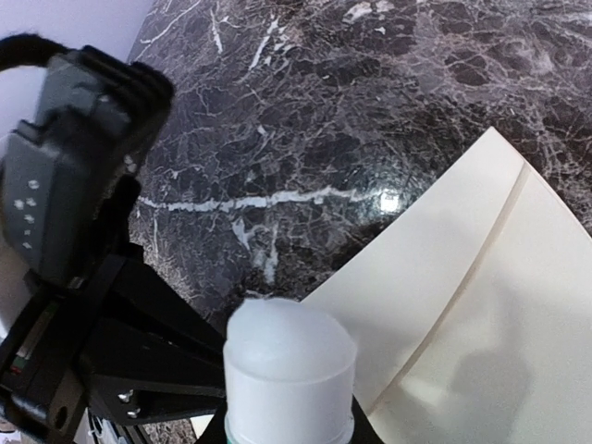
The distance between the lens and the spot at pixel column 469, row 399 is 0.08 metres.
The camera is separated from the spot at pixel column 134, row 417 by 0.11 metres.
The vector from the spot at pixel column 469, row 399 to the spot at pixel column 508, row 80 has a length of 0.11 metres.
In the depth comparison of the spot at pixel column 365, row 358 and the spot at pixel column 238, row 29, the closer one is the spot at pixel column 365, row 358.
